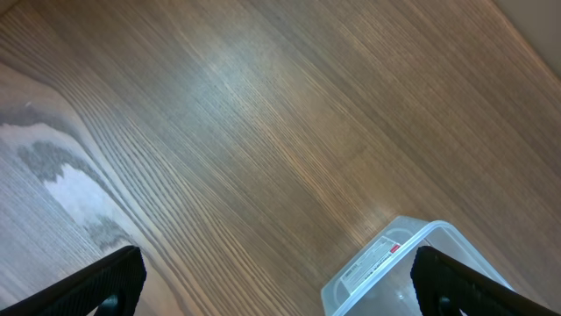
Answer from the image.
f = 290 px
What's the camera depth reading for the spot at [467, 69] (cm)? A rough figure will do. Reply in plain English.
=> The depth is 41 cm.
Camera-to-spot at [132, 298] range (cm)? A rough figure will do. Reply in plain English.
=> The depth is 9 cm.
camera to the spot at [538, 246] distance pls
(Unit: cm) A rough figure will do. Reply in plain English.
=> 41 cm, roughly.
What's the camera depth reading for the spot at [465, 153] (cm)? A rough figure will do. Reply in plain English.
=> Roughly 41 cm from the viewpoint.
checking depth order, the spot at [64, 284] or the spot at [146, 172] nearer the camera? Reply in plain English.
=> Should be the spot at [64, 284].
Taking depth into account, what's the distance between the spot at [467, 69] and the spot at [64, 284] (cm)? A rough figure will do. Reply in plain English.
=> 50 cm or so.
